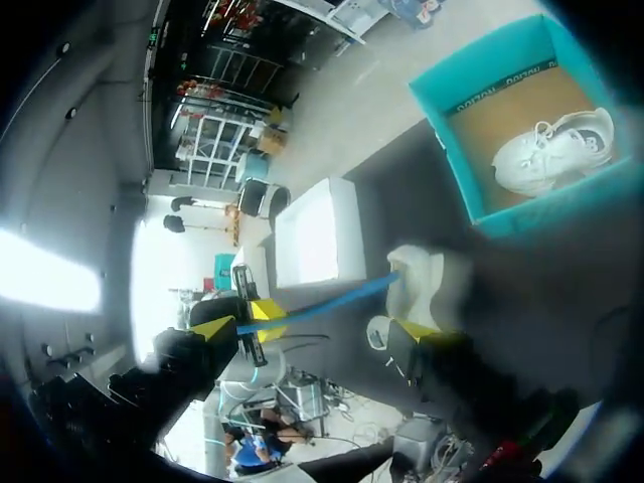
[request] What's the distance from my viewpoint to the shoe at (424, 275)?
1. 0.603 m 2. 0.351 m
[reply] 2. 0.351 m
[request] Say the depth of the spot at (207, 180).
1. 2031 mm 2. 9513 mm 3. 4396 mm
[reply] 3. 4396 mm
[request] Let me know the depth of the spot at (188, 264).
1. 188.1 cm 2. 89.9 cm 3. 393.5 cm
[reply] 3. 393.5 cm
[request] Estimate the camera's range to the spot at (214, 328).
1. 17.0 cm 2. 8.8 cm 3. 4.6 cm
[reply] 2. 8.8 cm
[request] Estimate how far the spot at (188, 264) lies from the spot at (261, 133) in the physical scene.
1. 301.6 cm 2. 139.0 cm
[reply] 1. 301.6 cm
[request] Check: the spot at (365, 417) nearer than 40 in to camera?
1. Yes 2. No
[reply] 2. No
